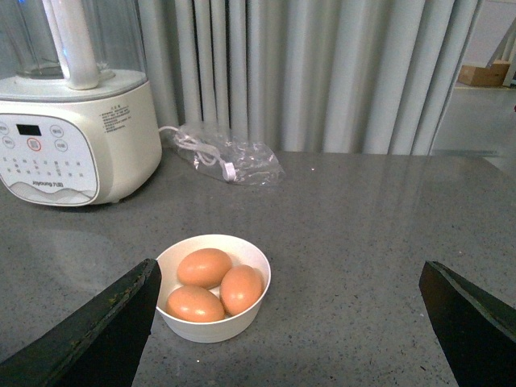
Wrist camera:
**Question:** Would a small pan to the left move the white blender closer to the edge of the picture?
**Answer:** No

**Question:** Is the right half of the image free of the white blender?
**Answer:** Yes

